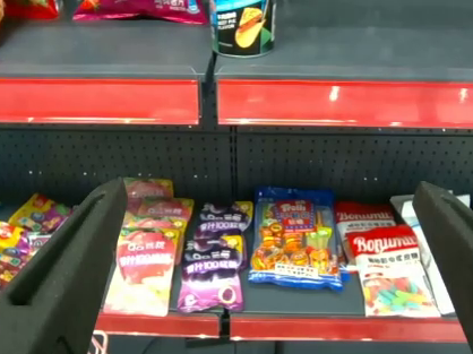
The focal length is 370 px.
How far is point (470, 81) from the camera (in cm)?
31.8
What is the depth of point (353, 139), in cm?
71.3
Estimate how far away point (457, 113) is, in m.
0.328
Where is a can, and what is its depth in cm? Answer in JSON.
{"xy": [241, 17], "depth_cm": 33.9}
